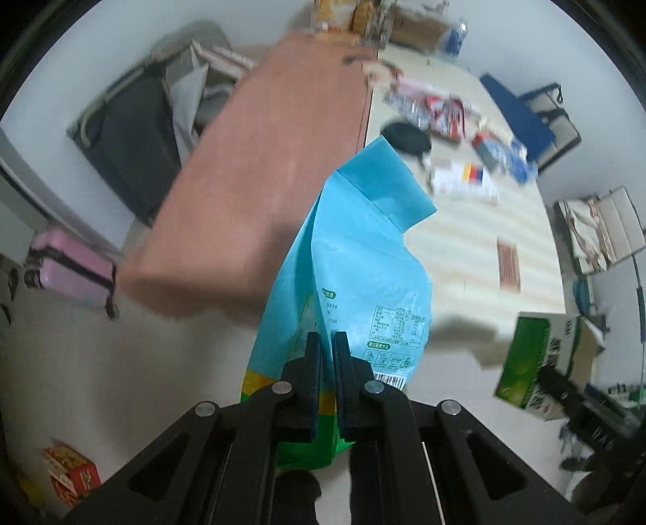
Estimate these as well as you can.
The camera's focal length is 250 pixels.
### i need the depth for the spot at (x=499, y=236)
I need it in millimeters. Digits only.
342

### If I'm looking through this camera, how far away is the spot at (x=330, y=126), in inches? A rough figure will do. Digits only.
15

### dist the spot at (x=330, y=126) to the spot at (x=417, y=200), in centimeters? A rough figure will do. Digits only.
30

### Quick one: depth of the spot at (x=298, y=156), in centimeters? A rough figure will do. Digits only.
35

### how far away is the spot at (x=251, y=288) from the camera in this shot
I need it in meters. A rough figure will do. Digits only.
0.27

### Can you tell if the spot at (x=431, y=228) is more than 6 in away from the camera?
yes

